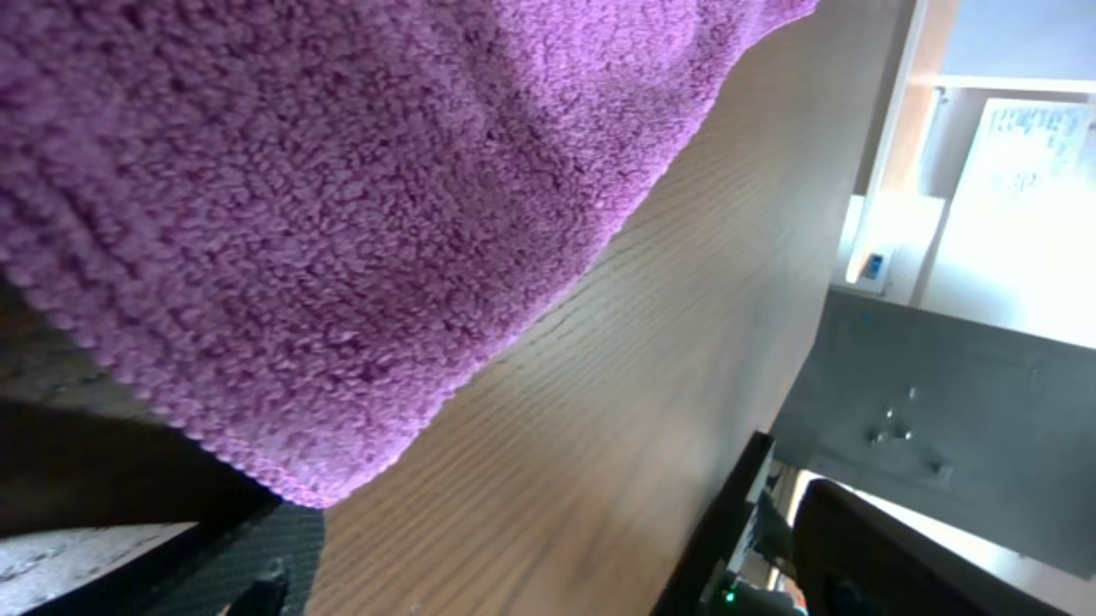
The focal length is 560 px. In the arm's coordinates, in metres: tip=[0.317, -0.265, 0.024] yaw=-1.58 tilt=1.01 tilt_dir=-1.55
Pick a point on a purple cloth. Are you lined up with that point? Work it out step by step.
Purple cloth: pixel (321, 180)
Where the gripper would land, going straight down: (393, 432)
Gap right in the image ~ -0.009 m
Gap up in the image ~ 0.053 m
Image right, in the arm's axes = (cos(yaw), sin(yaw)) = (cos(-1.58), sin(-1.58)) = (-0.009, -1.000)
Image up, in the arm's axes = (-sin(yaw), cos(yaw)) = (1.000, -0.009)
Move = gap right * image right + gap up * image up = -0.009 * (-0.009, -1.000) + 0.053 * (1.000, -0.009) = (0.053, 0.009) m
Target = tip + move = (0.317, -0.265) + (0.053, 0.009) = (0.370, -0.256) m
Distance to move = sqrt(0.053**2 + 0.009**2) = 0.054 m
Lined up (within 0.02 m)? 0.054 >= 0.02, so no
